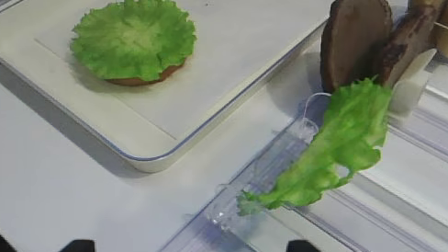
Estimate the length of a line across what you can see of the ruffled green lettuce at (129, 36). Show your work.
Physical span ≈ 11.1 cm
Opposite edges: (77, 34), (196, 39)
Apparent span = √((196 − 77)² + (39 − 34)²) = 119 px
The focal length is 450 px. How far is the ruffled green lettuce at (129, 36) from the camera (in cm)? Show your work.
Depth = focal length × physical span / apparent span = 450 × 11.1 / 119 = 42.0 cm
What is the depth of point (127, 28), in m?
0.428
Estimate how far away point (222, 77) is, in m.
0.408
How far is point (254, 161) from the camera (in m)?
0.348
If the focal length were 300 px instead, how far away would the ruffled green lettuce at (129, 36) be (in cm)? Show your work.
Depth = focal length × physical span / apparent span = 300 × 11.1 / 119 = 28.0 cm
